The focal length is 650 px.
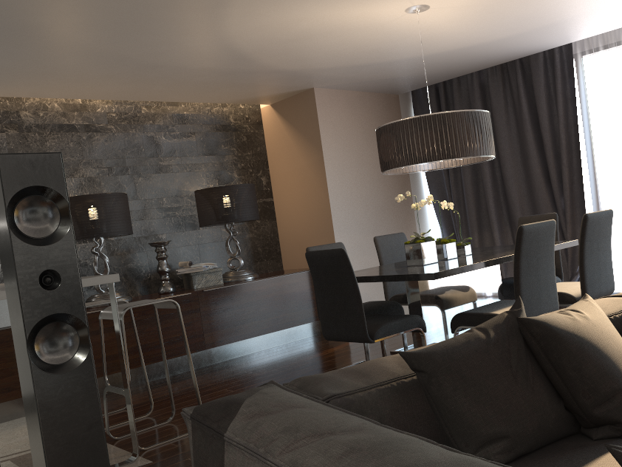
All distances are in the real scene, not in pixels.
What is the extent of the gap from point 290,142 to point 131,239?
191 cm

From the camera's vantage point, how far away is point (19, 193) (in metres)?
1.06

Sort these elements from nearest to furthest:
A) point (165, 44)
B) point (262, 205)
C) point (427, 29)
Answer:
point (165, 44)
point (427, 29)
point (262, 205)

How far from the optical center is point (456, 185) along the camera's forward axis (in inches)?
287

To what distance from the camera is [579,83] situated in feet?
20.7

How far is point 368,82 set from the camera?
6630mm

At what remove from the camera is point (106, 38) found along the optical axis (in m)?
4.41

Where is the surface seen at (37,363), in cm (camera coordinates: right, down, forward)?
(-42, 20, 105)

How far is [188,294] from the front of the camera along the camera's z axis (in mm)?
5866

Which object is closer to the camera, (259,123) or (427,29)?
(427,29)

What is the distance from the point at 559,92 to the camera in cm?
627

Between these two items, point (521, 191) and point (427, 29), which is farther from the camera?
point (521, 191)

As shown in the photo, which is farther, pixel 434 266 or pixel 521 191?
pixel 521 191

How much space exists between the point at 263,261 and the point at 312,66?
7.73 ft

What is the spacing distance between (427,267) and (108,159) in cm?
357

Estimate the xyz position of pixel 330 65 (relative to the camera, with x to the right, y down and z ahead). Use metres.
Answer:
(0.18, -1.48, 5.76)

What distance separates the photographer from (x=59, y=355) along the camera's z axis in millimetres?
1085

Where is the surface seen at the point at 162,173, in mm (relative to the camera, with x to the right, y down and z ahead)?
(-1442, -590, 6588)

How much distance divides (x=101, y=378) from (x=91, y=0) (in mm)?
2995

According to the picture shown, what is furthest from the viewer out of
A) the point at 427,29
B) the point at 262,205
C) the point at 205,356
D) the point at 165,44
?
the point at 262,205

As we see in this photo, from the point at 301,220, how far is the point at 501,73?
8.64 ft

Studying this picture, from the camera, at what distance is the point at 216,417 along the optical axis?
5.15ft

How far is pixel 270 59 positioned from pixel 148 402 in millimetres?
2822
